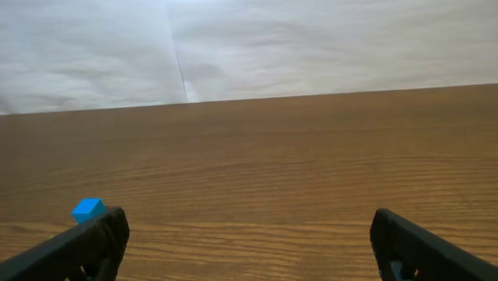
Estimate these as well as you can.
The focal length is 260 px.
Query: quick check: the blue cube at [88, 209] left or right of the tool tip
Result: left
